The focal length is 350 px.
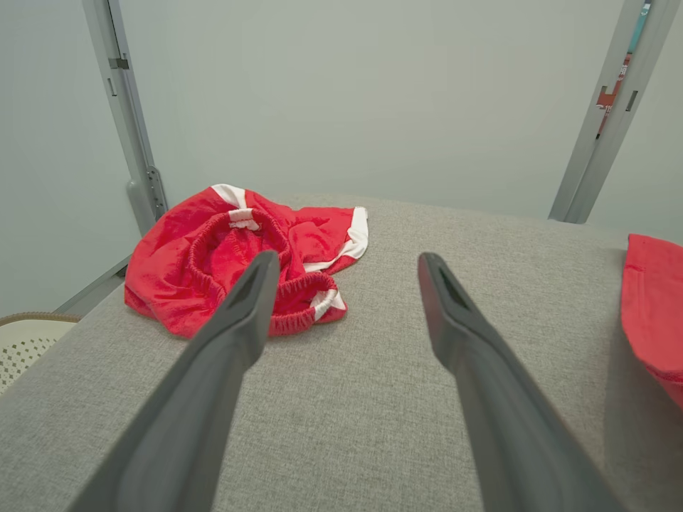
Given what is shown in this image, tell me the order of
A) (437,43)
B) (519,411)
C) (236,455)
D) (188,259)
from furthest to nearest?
(437,43) → (188,259) → (236,455) → (519,411)

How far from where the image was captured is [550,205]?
0.710 meters

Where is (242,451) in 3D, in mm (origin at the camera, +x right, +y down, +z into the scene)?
(-55, 108, 192)

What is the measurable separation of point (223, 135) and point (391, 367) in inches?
28.51

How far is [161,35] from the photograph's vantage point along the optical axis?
695 mm

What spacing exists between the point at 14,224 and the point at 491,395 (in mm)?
746

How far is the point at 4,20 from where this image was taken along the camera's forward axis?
0.461 m

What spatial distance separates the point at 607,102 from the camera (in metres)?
0.593

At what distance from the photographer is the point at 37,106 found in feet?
1.760

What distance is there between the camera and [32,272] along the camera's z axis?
58.4 centimetres

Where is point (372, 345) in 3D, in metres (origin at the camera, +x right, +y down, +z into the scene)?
(0.022, 0.063, 0.249)

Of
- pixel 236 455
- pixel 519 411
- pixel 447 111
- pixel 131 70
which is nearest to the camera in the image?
pixel 519 411

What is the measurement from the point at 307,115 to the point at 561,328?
623 mm

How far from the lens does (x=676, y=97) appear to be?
1.850 feet

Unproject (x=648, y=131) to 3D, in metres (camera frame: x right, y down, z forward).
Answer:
(0.545, -0.220, 0.601)

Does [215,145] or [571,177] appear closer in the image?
[571,177]

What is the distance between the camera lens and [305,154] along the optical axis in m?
0.770

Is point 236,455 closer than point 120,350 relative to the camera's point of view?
Yes

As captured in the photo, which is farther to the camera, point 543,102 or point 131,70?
point 131,70

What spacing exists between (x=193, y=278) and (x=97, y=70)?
621 mm

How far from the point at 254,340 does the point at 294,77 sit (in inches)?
28.29

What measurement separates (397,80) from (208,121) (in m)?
0.433

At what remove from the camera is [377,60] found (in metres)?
0.639
